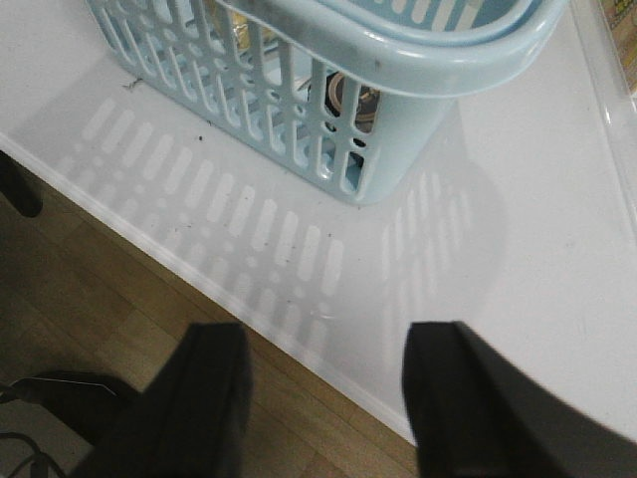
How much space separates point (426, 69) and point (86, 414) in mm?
931

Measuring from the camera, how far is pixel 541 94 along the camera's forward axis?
429 mm

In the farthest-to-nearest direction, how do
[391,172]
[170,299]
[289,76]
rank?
[170,299], [391,172], [289,76]

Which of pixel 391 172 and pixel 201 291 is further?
pixel 201 291

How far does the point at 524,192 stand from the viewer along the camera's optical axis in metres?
0.39

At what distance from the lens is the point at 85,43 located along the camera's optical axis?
1.348 ft

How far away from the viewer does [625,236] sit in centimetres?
37.6

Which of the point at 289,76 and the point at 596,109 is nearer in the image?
the point at 289,76

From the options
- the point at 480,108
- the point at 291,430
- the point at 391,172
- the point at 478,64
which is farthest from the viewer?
the point at 291,430

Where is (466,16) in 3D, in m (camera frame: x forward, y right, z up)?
(0.384, 0.117, 0.164)

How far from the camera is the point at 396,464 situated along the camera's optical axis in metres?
1.03

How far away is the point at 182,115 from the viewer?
0.39m

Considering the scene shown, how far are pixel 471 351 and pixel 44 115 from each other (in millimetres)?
384

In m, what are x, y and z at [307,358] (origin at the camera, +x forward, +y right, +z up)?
(0.319, -0.005, -0.086)

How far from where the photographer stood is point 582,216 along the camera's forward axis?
1.247 feet

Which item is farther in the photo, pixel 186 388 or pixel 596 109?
pixel 596 109

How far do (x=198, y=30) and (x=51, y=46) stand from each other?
201 millimetres

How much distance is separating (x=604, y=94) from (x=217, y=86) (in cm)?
33.7

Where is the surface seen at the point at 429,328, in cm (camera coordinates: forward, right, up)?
(11.2, 2.6, -2.3)

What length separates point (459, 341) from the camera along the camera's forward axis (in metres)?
0.10

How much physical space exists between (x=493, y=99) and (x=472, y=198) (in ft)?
0.34

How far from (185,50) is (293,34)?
0.14 meters

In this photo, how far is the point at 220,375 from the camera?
0.09 metres
